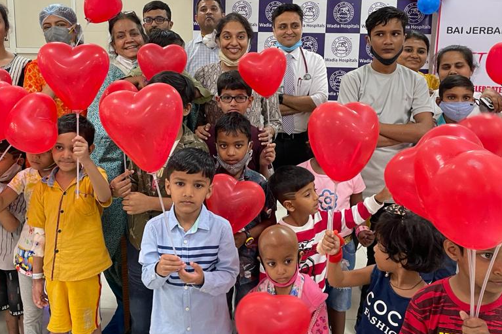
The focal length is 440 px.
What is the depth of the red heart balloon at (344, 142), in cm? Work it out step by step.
Endpoints: (337, 102), (337, 183)
Real span ≈ 23.1 cm
Span in the image = 183 - 102 = 81 px
Distance = focal length * real span / span in the image = 440 * 23.1 / 81 = 125.5 cm
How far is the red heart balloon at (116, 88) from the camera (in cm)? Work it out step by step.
Endpoints: (100, 97), (136, 87)
Real span ≈ 14.4 cm
Span in the image = sqrt((136 - 100)^2 + (97 - 87)^2) = 37 px
Distance = focal length * real span / span in the image = 440 * 14.4 / 37 = 171.2 cm
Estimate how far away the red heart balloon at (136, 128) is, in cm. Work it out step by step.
Endpoints: (151, 83), (151, 174)
Real span ≈ 25.8 cm
Span in the image = 174 - 83 = 91 px
Distance = focal length * real span / span in the image = 440 * 25.8 / 91 = 124.7 cm
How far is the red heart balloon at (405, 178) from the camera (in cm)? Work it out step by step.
Endpoints: (412, 147), (423, 217)
Real span ≈ 17.3 cm
Span in the image = sqrt((423 - 412)^2 + (217 - 147)^2) = 71 px
Distance = focal length * real span / span in the image = 440 * 17.3 / 71 = 107.2 cm
